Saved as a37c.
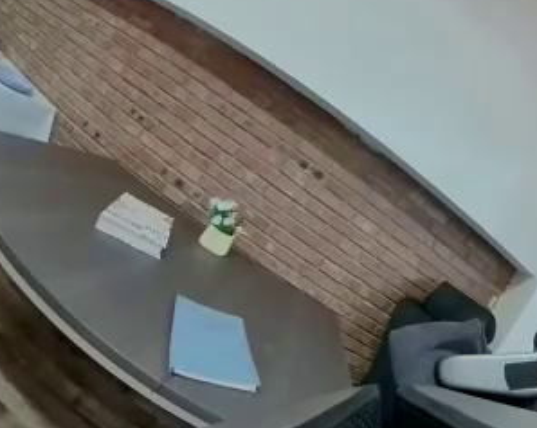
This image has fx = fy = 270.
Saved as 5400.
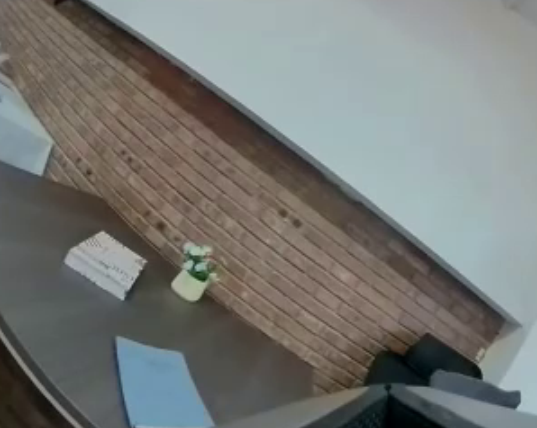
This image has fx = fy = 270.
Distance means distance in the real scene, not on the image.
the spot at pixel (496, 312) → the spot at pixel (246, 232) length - 1202mm
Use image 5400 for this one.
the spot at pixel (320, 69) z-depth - 1099mm
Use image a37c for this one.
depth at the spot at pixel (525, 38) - 829mm
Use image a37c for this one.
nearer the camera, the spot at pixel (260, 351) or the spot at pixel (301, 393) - the spot at pixel (301, 393)
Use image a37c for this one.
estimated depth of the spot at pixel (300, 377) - 516mm
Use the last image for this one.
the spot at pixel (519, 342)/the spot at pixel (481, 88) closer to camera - the spot at pixel (519, 342)
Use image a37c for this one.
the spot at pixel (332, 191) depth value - 1103mm
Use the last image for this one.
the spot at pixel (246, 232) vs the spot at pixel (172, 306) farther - the spot at pixel (246, 232)
